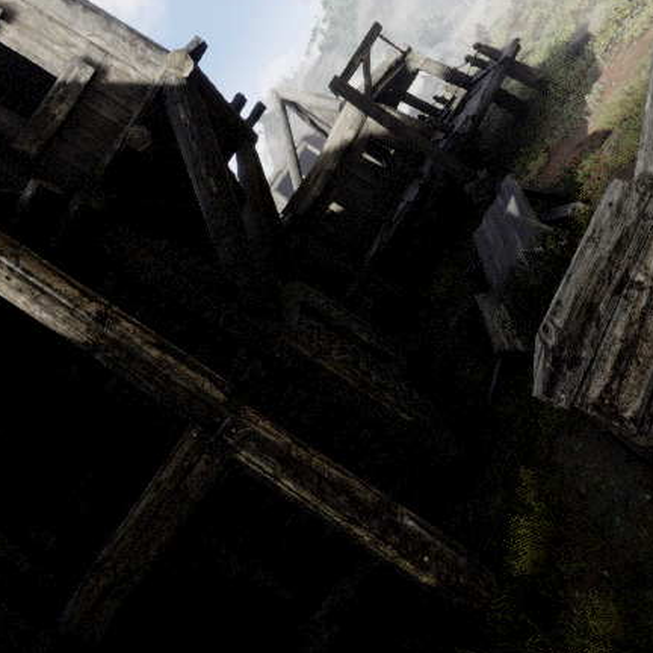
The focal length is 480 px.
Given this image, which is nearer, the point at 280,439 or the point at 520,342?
the point at 280,439

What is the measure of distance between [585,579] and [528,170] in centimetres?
1007

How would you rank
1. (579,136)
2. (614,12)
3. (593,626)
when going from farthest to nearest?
1. (614,12)
2. (579,136)
3. (593,626)

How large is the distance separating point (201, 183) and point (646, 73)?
24.9 ft

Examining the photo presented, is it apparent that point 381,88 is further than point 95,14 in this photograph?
Yes

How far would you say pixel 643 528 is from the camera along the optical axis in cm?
334

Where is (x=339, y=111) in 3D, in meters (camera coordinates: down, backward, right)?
(-7.10, -15.38, 0.40)

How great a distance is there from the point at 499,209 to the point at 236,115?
15.6 feet

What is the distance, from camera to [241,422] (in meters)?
3.82

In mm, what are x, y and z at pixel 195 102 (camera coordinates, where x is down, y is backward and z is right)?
(-2704, -5513, -1577)

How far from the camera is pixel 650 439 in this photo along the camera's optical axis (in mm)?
2638

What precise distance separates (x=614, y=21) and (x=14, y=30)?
1273cm

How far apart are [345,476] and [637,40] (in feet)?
33.8

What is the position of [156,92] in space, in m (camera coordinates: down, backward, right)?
(-2.80, -5.45, -2.04)

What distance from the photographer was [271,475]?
380cm

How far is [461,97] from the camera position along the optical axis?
53.7 ft

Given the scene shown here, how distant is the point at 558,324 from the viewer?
2.96 meters

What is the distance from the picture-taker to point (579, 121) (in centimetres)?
986

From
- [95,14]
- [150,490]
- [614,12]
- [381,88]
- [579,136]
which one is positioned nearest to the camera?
[150,490]

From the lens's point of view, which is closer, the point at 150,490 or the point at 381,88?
the point at 150,490

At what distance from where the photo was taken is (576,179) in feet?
26.1

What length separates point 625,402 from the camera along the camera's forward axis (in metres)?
2.74

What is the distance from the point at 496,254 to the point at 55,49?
706 centimetres
